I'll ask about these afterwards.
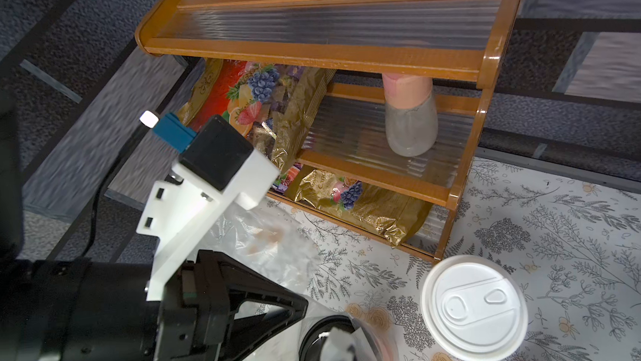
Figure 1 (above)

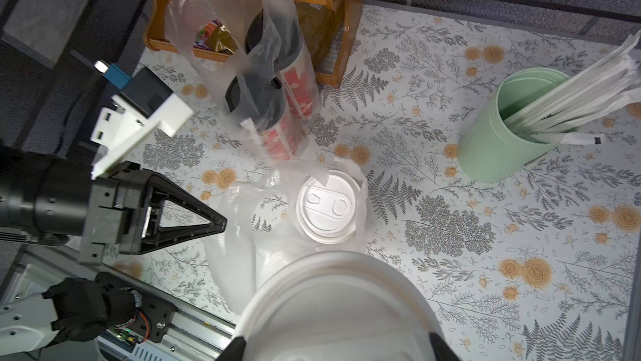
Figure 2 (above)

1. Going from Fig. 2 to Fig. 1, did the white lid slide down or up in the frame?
Down
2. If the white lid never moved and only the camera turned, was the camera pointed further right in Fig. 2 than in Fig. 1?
Yes
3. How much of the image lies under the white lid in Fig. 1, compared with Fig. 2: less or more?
Less
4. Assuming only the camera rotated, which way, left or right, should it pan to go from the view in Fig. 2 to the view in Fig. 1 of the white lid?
Left
